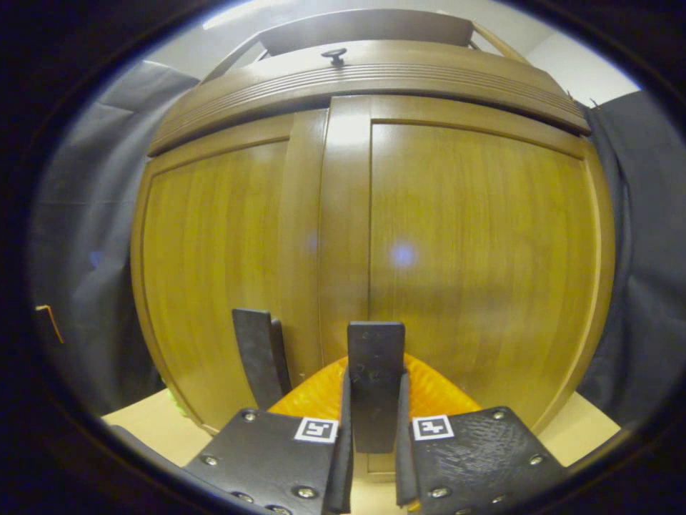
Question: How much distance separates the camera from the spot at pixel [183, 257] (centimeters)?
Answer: 19.3 cm.

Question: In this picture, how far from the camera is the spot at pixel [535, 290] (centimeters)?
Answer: 12.6 cm.

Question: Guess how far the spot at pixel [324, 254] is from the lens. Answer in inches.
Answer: 6.0 in.

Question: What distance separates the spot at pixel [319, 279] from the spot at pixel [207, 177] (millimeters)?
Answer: 162 mm.

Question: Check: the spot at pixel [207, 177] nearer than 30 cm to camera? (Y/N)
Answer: Y.

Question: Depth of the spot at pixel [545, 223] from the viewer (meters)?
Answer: 0.123 m.

